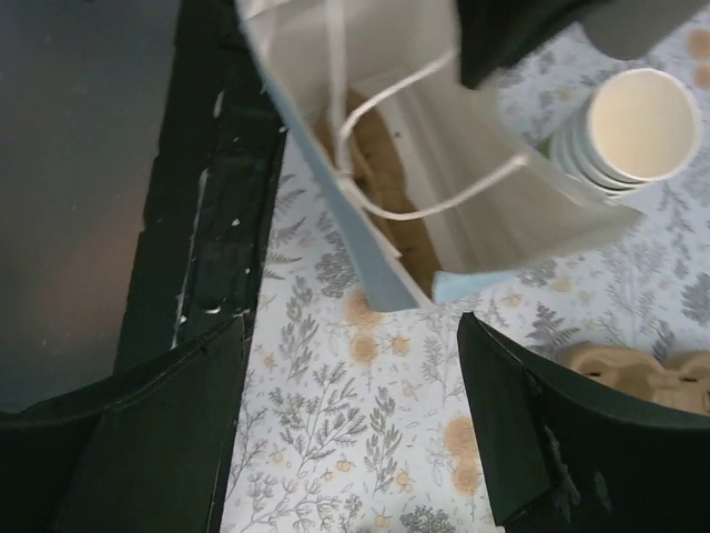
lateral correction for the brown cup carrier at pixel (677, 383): right 12in
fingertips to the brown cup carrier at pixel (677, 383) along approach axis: 4in
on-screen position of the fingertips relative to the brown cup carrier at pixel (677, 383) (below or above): above
